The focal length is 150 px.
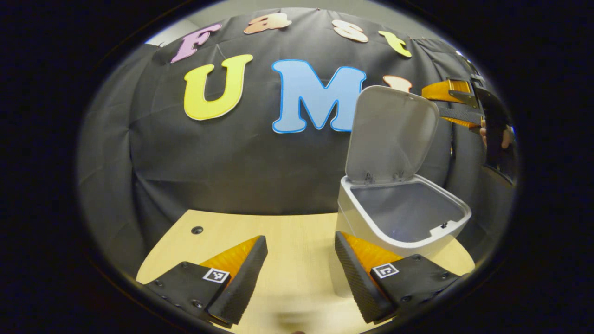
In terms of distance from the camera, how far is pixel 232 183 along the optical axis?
22.73 inches

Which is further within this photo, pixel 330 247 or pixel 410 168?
pixel 330 247

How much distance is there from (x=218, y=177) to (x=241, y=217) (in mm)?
235

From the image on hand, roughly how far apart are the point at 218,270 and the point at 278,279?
0.41 m

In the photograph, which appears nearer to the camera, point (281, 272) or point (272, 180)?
point (281, 272)

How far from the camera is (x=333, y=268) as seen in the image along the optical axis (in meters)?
0.37

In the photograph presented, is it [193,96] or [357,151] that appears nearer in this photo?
[357,151]

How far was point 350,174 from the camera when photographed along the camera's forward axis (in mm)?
293

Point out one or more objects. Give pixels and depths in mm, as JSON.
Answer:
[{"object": "wooden table", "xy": [287, 278], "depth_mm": 341}, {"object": "white desktop bin", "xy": [371, 227], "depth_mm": 163}]

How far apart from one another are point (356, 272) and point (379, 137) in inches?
10.33

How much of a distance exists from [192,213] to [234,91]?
0.69m

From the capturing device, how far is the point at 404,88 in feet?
1.46

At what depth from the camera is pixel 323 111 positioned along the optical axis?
50.2cm

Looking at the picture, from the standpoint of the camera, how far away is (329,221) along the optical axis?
24.20 inches

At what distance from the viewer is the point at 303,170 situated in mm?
590

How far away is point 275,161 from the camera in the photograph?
56.6 cm

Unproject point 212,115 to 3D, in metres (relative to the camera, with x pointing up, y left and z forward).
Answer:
(0.245, 0.326, 0.475)

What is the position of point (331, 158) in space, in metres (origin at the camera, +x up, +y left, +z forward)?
(0.056, -0.141, 0.584)
